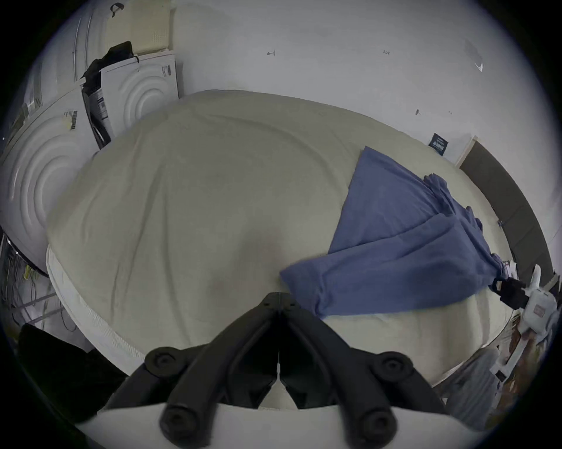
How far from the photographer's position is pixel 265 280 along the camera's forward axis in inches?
6.84

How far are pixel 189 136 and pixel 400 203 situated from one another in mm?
497

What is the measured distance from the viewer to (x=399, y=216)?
25.3 cm

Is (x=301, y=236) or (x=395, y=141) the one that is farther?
(x=395, y=141)

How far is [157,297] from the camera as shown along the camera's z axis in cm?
15.0

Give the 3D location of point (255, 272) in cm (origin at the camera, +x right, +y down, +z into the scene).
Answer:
(-2.9, 5.2, 17.7)

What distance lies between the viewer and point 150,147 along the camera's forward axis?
0.983ft

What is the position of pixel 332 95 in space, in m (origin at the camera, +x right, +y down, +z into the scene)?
(0.301, -0.771, 0.759)

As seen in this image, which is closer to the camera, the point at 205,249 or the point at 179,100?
the point at 205,249

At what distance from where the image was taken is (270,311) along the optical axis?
85 millimetres

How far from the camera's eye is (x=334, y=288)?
0.588ft

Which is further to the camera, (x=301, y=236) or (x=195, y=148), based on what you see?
(x=195, y=148)

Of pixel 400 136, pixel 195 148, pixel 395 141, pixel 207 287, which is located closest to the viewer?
pixel 207 287

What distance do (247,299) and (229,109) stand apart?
0.59 meters

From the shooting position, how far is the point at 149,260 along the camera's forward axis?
0.17 m

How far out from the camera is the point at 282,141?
33.8cm

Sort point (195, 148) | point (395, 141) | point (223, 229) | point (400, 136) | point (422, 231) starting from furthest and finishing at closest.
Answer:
point (400, 136)
point (395, 141)
point (195, 148)
point (422, 231)
point (223, 229)

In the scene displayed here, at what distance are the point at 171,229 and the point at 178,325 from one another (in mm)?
123

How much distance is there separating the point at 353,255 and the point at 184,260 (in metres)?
0.21

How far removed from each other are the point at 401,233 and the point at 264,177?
0.819 feet

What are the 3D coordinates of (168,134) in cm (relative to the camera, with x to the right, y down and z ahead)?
(-30.8, -24.9, 34.1)

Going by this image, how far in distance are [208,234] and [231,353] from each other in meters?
0.17

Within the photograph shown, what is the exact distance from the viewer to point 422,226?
245mm
